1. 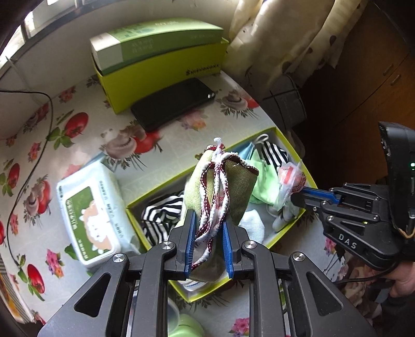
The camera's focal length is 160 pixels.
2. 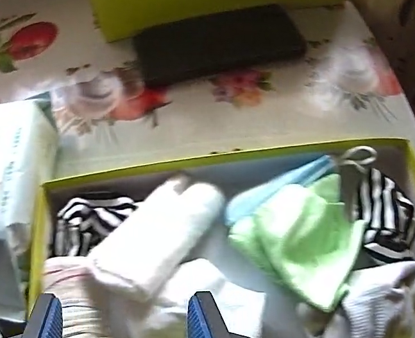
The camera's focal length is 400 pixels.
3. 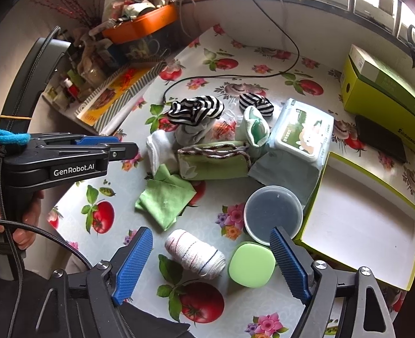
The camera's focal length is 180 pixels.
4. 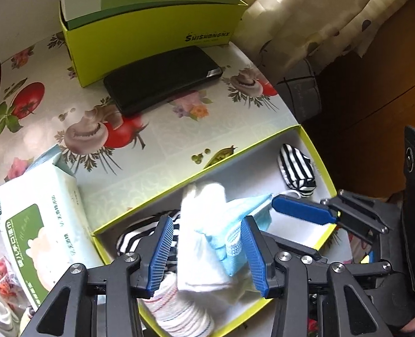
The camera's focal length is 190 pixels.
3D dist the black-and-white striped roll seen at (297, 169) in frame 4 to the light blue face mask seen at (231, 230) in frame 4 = 14.2 centimetres
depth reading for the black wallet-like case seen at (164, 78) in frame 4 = 22.6 centimetres
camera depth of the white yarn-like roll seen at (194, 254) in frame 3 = 19.6 centimetres
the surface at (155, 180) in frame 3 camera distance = 29.0 centimetres
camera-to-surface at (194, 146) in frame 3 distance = 28.4 centimetres
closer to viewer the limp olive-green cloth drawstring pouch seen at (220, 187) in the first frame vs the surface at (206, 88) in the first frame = the limp olive-green cloth drawstring pouch seen at (220, 187) in the first frame
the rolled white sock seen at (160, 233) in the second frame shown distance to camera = 23.9 centimetres
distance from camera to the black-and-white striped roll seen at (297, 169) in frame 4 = 22.6 centimetres
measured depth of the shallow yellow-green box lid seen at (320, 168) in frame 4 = 23.7 centimetres
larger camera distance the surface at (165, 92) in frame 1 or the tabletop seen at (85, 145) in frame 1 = the surface at (165, 92) in frame 1
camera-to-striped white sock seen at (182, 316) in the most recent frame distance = 12.1 centimetres
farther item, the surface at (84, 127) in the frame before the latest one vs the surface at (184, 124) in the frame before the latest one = the surface at (84, 127) in the frame before the latest one
